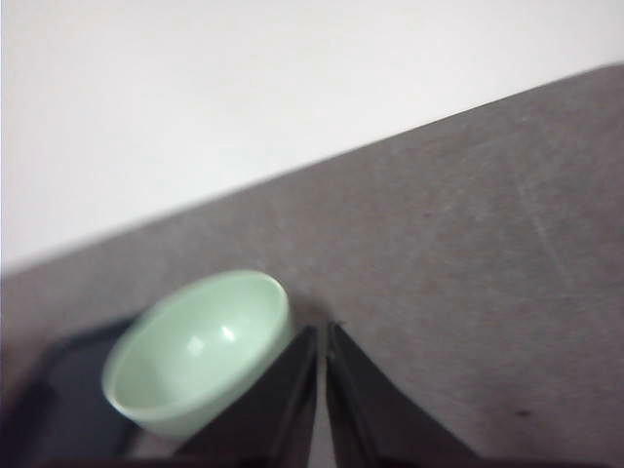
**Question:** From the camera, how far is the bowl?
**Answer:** Around 38 cm.

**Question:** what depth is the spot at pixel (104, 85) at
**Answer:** I'd estimate 66 cm.

